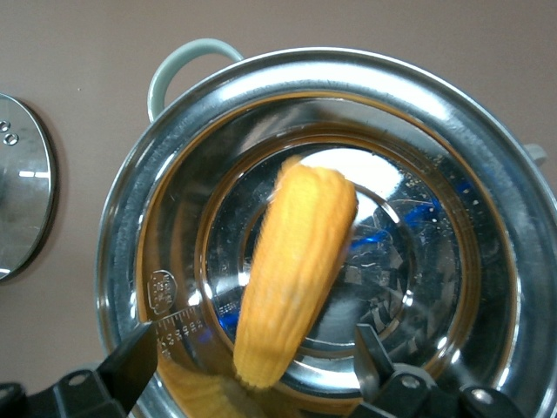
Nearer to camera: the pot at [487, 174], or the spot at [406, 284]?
The pot at [487, 174] is closer.
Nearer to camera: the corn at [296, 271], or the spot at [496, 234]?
The spot at [496, 234] is closer.
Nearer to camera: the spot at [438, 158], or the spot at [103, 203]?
The spot at [438, 158] is closer.
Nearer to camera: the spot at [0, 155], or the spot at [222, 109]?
The spot at [222, 109] is closer.
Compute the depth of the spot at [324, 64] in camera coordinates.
The camera is 16.5 cm from the spot at [324, 64].
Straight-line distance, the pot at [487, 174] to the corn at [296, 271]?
It comes to 10.8 cm.
